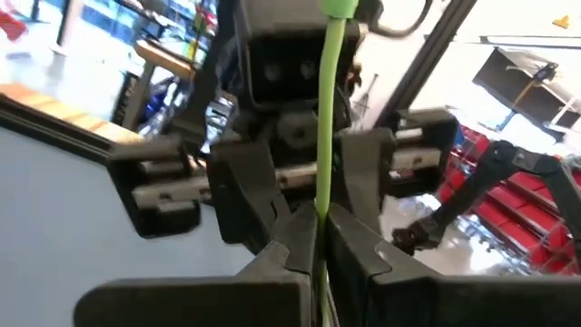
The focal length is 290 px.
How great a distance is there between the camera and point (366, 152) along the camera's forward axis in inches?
6.08

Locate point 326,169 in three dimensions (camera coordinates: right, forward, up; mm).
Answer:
(11, 100, -1)

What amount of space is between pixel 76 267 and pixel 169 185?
32.2cm

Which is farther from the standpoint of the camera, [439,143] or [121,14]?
[121,14]

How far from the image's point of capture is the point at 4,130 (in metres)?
0.521

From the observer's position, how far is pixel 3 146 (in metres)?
0.487

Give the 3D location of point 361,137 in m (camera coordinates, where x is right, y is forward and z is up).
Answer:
(0.037, 0.158, 0.016)

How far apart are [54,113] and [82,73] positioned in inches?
127.52

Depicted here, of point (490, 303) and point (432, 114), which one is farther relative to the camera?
point (432, 114)

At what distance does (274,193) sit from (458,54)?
480.8cm

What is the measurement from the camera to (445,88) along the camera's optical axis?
13.802ft

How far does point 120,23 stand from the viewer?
3.553 metres

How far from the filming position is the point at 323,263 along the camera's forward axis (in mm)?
93

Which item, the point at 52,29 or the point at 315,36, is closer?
the point at 315,36

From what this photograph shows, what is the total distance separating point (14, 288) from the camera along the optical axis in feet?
1.033

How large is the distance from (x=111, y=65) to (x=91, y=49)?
26.9 centimetres

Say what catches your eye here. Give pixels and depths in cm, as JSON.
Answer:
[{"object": "thin green stem", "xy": [329, 108], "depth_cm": 9.6}]

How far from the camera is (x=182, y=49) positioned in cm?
200.5
